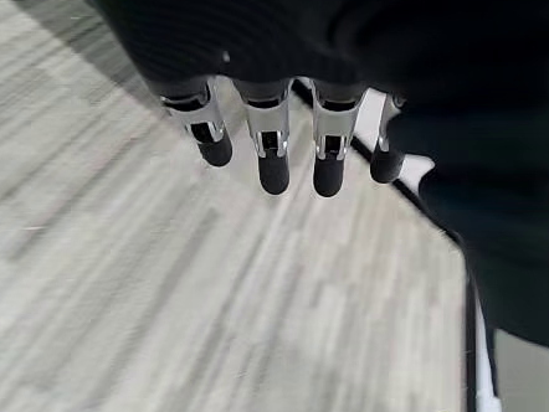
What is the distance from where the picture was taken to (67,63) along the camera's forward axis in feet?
2.761

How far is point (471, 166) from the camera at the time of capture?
0.189ft

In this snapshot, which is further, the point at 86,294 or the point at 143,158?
the point at 143,158

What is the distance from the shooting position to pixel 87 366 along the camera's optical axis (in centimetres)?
60.0

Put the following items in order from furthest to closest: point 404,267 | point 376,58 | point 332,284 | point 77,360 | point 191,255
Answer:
point 404,267
point 332,284
point 191,255
point 77,360
point 376,58

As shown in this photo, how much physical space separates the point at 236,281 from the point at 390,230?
0.634 metres

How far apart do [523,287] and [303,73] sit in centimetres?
6.0

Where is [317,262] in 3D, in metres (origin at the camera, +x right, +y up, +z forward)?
(0.111, -0.145, 0.976)

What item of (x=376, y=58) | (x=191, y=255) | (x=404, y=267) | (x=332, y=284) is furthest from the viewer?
(x=404, y=267)

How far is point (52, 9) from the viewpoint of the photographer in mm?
885

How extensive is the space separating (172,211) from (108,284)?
195 millimetres

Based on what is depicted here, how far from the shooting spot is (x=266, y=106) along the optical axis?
0.441ft

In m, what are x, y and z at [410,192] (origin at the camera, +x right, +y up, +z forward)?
(0.487, 0.047, 1.350)

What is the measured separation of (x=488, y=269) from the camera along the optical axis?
0.210ft

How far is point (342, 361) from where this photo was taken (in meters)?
0.869

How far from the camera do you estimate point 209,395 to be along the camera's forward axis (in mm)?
672

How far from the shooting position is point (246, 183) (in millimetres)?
969

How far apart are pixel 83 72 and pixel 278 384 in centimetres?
73.5

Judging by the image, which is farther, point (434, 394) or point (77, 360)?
point (434, 394)

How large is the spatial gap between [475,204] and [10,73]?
888mm

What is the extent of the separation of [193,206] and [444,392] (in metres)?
0.859

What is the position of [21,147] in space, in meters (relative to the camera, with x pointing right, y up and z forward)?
(-0.415, 0.095, 0.712)

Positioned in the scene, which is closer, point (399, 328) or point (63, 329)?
point (63, 329)
